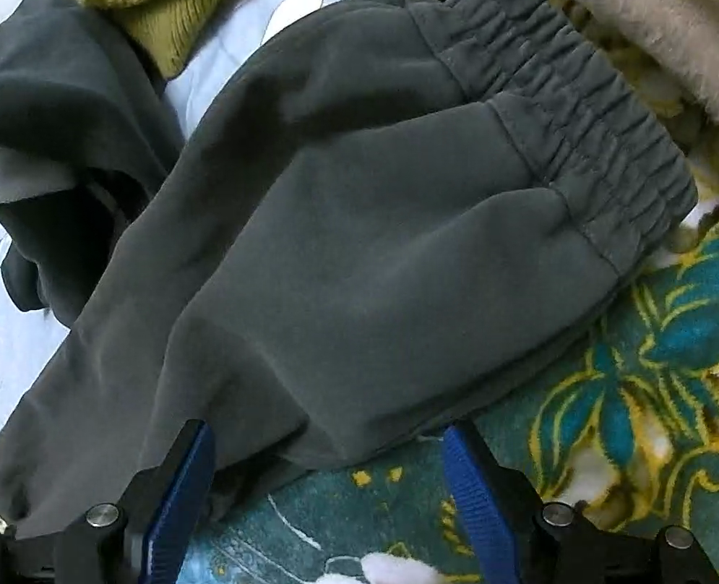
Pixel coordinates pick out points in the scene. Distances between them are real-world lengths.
The straight-line distance between the spot at <106, 161> and the spot at <597, 116> is 0.220 m.
Measured from the camera, the farther of the spot at <106, 161> and the spot at <348, 186> is the spot at <106, 161>.
The depth of the spot at <597, 116> is 0.113 m.
